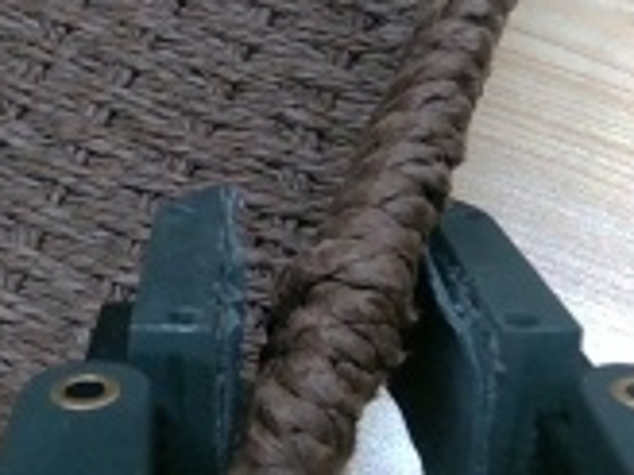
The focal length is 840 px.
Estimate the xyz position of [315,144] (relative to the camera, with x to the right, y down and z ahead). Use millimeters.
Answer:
(-1, -21, 185)

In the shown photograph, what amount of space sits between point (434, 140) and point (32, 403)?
0.165ft

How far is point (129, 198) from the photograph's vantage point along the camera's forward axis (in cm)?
18.2

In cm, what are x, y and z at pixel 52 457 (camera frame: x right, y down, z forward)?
(-2.0, 1.7, 6.4)

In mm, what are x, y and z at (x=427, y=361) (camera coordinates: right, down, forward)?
(12, 13, 92)

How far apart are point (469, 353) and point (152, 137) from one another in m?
0.123

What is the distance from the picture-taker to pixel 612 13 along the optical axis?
0.735 ft

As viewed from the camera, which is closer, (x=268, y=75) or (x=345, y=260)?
(x=345, y=260)

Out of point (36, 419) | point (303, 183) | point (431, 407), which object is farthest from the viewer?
point (303, 183)

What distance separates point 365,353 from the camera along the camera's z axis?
0.083 metres

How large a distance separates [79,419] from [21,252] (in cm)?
12.0

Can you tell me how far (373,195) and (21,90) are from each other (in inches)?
5.18

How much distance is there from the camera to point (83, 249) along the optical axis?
178 mm

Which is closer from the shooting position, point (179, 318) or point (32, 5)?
point (179, 318)

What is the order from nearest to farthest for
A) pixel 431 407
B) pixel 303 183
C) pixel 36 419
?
1. pixel 36 419
2. pixel 431 407
3. pixel 303 183

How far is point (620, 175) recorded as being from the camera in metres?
0.207

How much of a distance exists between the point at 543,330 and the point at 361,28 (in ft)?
0.436

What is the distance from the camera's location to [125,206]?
0.182 meters

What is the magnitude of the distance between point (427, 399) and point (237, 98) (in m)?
0.114

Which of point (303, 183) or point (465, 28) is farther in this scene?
point (303, 183)

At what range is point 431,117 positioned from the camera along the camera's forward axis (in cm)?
9.4

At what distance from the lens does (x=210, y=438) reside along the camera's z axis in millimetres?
78

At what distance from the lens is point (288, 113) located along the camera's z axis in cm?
18.9
